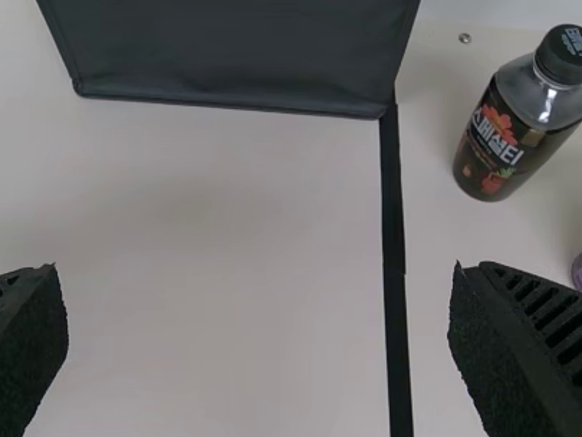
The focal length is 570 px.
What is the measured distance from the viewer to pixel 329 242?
1.582 ft

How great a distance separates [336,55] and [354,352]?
0.246 meters

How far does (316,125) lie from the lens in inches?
21.19

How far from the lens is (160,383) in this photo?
1.374 ft

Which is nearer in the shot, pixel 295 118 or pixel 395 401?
pixel 395 401

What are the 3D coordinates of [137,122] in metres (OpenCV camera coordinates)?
(-0.142, -0.088, 0.527)

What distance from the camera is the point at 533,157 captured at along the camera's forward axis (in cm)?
43.9

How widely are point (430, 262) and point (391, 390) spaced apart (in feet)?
0.380

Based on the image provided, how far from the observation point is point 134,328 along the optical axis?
43.7cm

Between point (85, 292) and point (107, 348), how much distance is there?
5.1cm

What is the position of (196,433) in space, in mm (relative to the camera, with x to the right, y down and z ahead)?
(-69, 156, 403)

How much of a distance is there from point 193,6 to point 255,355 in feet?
0.895

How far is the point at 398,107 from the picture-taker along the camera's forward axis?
0.557 meters

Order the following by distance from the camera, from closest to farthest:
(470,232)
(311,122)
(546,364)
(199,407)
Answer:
(546,364) < (199,407) < (470,232) < (311,122)

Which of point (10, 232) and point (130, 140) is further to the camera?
point (130, 140)

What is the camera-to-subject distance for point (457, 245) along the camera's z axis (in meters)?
0.490

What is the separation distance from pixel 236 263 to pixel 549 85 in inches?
10.69

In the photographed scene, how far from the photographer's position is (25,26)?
1.878 ft

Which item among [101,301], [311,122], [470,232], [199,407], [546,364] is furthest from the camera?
[311,122]

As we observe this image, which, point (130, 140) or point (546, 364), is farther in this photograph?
point (130, 140)

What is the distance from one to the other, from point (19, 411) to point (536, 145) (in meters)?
0.414

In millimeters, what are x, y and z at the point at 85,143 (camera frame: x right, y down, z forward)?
(-185, -68, 513)

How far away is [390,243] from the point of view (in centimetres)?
48.6
